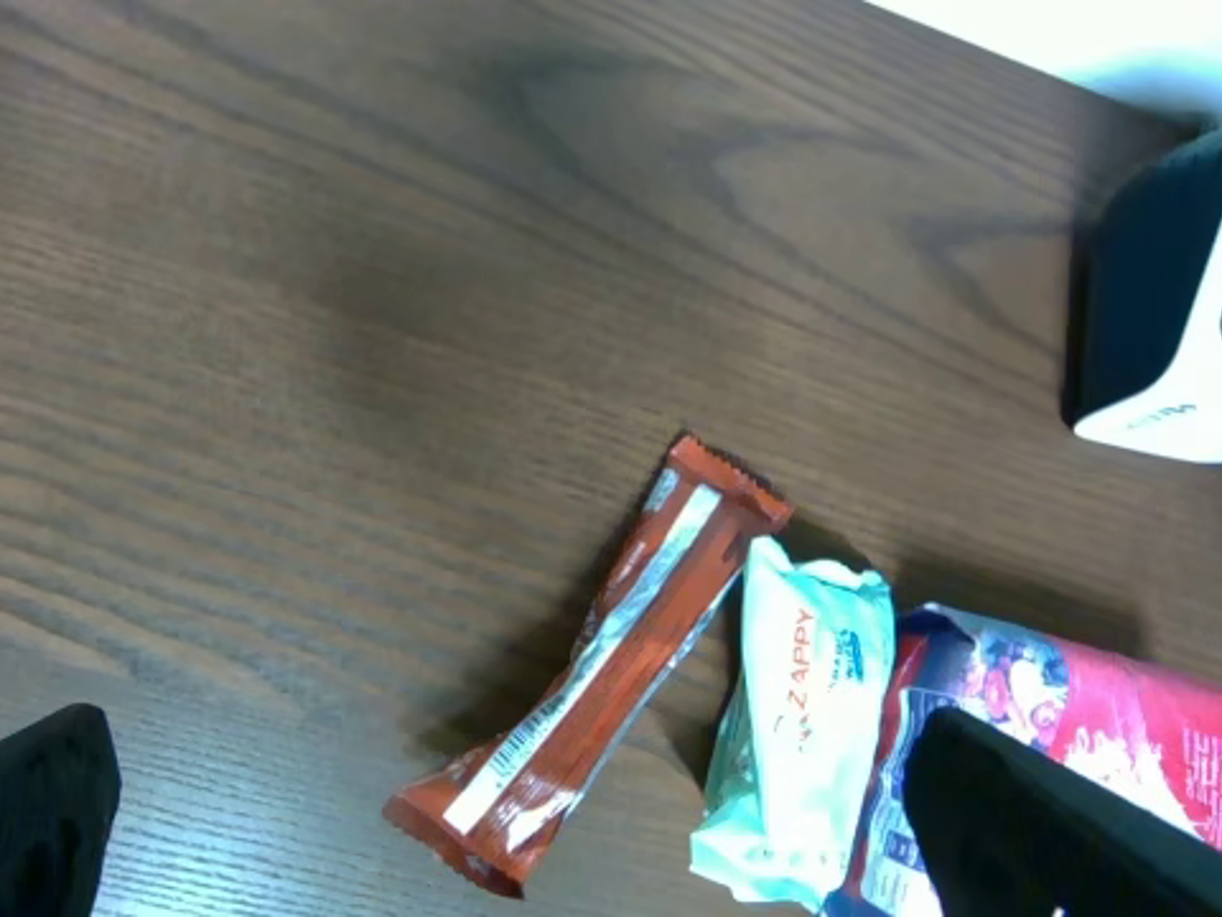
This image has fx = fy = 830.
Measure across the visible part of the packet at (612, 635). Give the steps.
Physical span: about 17.4 cm
Opposite edges: (445, 859), (740, 466)
Apparent span = sqrt((740 - 445)^2 + (859 - 466)^2) = 491 px
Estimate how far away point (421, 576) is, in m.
0.297
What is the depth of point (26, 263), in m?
0.287
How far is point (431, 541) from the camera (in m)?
0.300
